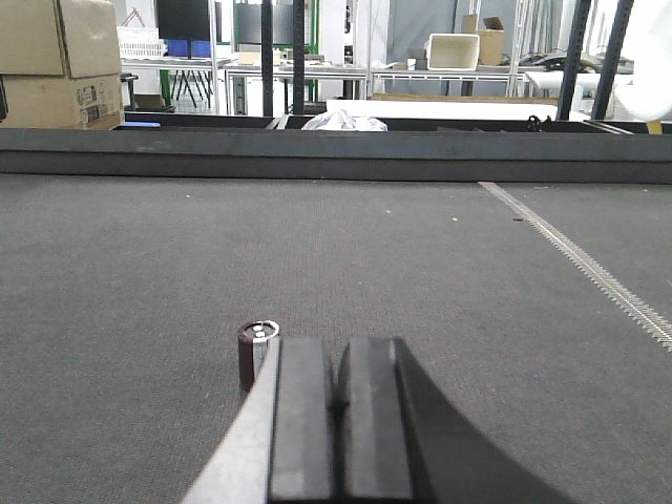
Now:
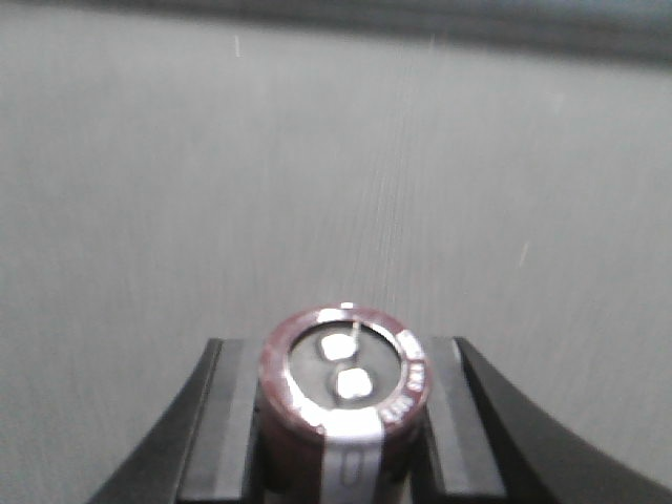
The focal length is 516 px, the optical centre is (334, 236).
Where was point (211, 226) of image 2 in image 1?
[246, 294]
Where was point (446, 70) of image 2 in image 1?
[362, 199]
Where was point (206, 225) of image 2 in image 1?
[243, 294]
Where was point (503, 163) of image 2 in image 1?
[390, 247]
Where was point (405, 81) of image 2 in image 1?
[337, 210]
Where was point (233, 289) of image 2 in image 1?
[263, 315]
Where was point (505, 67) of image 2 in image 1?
[399, 192]
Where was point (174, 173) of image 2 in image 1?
[221, 275]
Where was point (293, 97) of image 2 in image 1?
[273, 228]
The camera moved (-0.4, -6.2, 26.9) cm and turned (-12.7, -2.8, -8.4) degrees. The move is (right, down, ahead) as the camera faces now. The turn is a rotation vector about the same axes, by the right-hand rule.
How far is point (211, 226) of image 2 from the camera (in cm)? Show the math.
In image 1: (246, 294)
Lens distortion: small
Corrected for the turn = (246, 294) rotated by (12.7, 2.8, 8.4) degrees = (273, 168)
Parallax in x = 273 - 211 = 62 px
Pixels from centre = 273 - 334 = -61 px
Depth = (focal length × move right - pixels from centre × move ahead) / parallax = (516 × (-0.4) - (-61) × 26.9) / 62 = (-206.4 - (-1640.9)) / 62 = 1434.5 / 62 = 23.1 cm
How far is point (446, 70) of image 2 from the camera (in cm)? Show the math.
In image 1: (362, 199)
Lens distortion: small
Corrected for the turn = (362, 199) rotated by (12.7, 2.8, 8.4) degrees = (403, 87)
Parallax in x = 403 - 446 = -43 px
Pixels from centre = 403 - 334 = 69 px
Depth = (focal length × move right - pixels from centre × move ahead) / parallax = (516 × (-0.4) - 69 × 26.9) / (-43) = (-206.4 - 1856.1) / (-43) = -2062.5 / (-43) = 48.0 cm
